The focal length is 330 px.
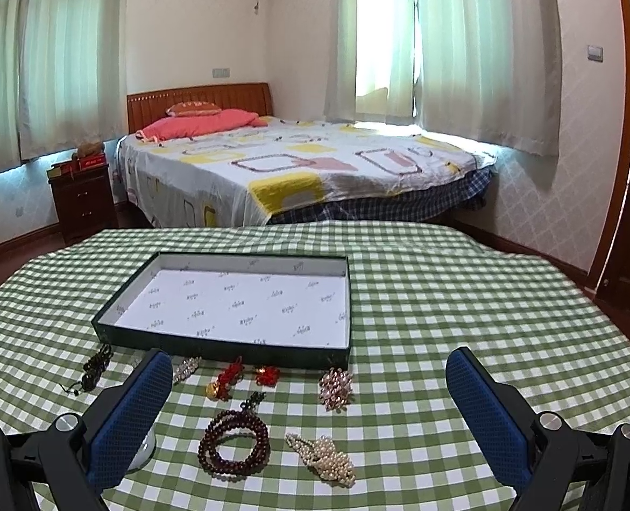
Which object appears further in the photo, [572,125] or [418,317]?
[572,125]

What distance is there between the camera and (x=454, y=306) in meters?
0.46

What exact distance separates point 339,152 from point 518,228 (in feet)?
3.72

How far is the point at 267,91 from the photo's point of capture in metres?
2.90

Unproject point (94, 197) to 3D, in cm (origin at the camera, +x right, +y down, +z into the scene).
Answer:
(-153.3, -41.0, 191.8)

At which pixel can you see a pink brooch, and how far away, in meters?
(335, 387), 0.312 meters

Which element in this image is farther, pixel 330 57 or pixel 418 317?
pixel 330 57

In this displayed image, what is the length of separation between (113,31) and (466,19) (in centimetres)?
239.8

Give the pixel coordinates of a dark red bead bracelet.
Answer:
(234,441)

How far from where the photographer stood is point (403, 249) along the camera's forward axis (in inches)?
23.62

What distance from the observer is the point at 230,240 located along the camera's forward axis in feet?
2.20

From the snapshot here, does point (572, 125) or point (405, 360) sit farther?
point (572, 125)

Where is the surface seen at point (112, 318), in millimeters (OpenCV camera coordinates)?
(-286, 89, 401)

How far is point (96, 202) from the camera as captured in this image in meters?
1.94

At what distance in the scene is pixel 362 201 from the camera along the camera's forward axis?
102.1 cm

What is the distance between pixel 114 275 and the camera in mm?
530

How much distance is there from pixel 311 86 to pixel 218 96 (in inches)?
32.74

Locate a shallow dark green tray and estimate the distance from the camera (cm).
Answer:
(224,345), 34.1 cm

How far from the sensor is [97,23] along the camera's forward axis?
5.370ft

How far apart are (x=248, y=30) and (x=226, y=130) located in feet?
4.22

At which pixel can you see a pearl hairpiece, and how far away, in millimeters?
[323,457], 238 millimeters
